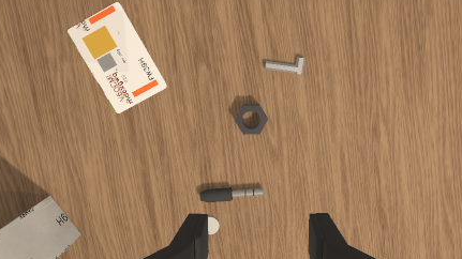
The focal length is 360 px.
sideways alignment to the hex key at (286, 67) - right by 1.0 inches
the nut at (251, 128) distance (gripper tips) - 7.7 inches
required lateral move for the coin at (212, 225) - left
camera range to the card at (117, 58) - 12.5 inches
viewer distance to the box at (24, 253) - 10.9 inches
